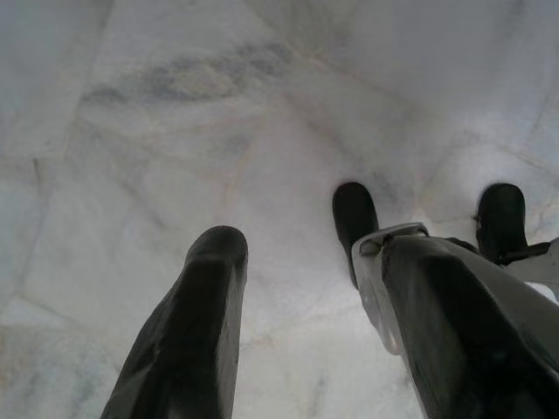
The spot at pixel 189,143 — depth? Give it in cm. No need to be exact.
64 cm.
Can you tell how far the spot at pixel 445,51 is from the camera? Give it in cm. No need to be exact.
58 cm.
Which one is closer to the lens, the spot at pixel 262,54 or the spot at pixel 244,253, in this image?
The spot at pixel 244,253.
